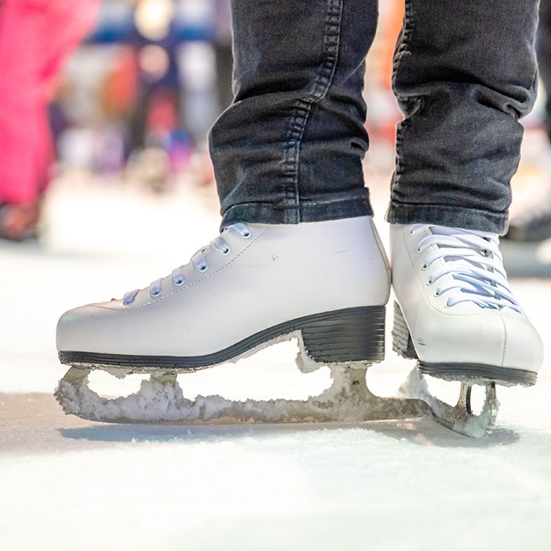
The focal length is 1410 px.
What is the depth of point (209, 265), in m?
1.105
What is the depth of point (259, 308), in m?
1.093
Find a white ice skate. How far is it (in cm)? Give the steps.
Pixel: (247, 320)
Endpoints: (60, 354), (383, 309)
Size in pixels = √((383 - 60)² + (354 - 309)²) = 326 px
Real size ≈ 25.4 cm
Distance from the camera = focal length · real size / size in pixels = 1410 · 25.4 / 326 = 109.9 cm
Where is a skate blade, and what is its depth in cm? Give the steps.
Pixel: (233, 411)
Endpoints: (57, 398), (428, 409)
Size in pixels = √((428 - 57)² + (409 - 398)²) = 371 px
Real size ≈ 29.1 cm
Distance from the camera = focal length · real size / size in pixels = 1410 · 29.1 / 371 = 110.6 cm
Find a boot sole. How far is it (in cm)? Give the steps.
Pixel: (313, 336)
Endpoints: (60, 361), (382, 330)
Size in pixels = √((382 - 60)² + (361 - 330)²) = 323 px
Real size ≈ 25.1 cm
Distance from the camera = focal length · real size / size in pixels = 1410 · 25.1 / 323 = 109.6 cm
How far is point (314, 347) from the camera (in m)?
1.095
